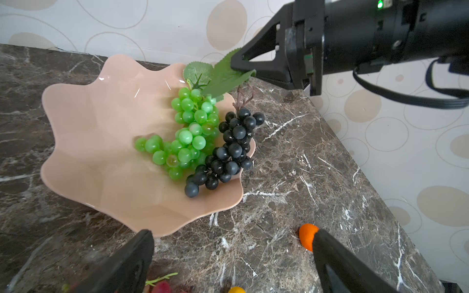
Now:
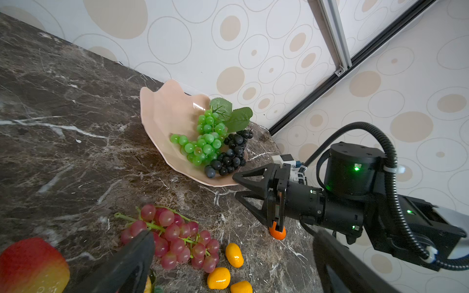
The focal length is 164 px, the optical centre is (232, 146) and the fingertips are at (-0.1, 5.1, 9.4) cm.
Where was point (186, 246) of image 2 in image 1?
out of view
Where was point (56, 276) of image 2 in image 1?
out of view
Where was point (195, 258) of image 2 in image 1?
out of view
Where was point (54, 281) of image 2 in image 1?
out of view
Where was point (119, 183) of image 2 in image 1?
[48, 244]
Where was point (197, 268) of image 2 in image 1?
out of view
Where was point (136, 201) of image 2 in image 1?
[77, 265]
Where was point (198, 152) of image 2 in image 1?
[172, 162]
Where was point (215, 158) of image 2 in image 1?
[203, 162]
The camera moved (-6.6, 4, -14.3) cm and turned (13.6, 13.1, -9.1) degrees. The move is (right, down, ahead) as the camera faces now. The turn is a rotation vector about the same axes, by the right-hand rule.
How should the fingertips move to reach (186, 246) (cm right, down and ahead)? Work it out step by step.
In image 1: out of view, so can't triangulate
Estimated depth ~ 22.3 cm
Right of the camera ~ -6.3 cm
Down from the camera ~ 12.7 cm
From the fingertips = (right, down, depth) - fingertips = (-6.3, 12.7, 22.3) - (-0.1, 5.1, 9.4) = (-6.2, 7.6, 12.9) cm
Would closing now pinch that exact spot? no
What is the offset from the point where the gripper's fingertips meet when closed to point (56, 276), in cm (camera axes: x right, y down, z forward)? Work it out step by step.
In image 1: out of view, so can't triangulate
Estimated depth ~ 13.8 cm
Right of the camera ~ -14.9 cm
Down from the camera ~ 10.3 cm
From the fingertips = (right, down, depth) - fingertips = (-14.9, 10.3, 13.8) - (-0.1, 5.1, 9.4) = (-14.8, 5.2, 4.4) cm
Would closing now pinch that exact spot? no
